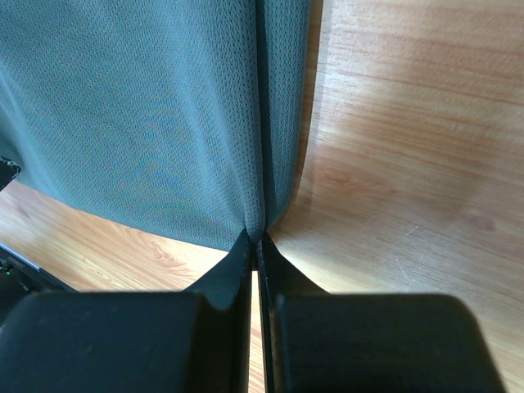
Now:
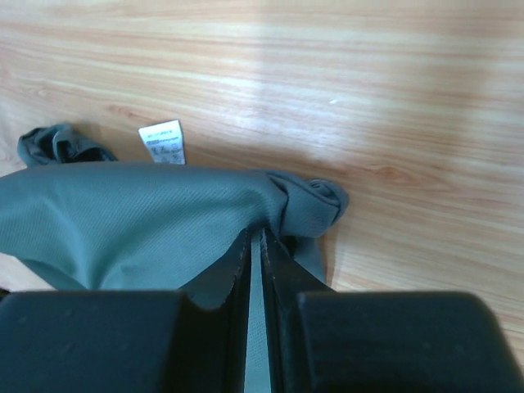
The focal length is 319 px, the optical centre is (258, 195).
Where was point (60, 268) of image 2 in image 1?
out of view
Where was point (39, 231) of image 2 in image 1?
out of view
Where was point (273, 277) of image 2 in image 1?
on the gripper
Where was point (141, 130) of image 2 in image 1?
out of view
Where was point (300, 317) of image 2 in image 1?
on the gripper
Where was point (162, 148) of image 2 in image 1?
out of view
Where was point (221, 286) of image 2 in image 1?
on the gripper
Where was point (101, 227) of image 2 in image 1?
out of view
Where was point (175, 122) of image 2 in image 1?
out of view
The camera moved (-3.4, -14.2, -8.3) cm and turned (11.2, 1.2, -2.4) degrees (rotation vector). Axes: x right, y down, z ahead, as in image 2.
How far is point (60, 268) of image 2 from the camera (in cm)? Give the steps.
Match in image 1: out of view, so can't triangulate
Estimated depth ≈ 20.3 cm
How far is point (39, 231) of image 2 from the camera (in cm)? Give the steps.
Match in image 1: out of view, so can't triangulate
Estimated depth ≈ 18.5 cm
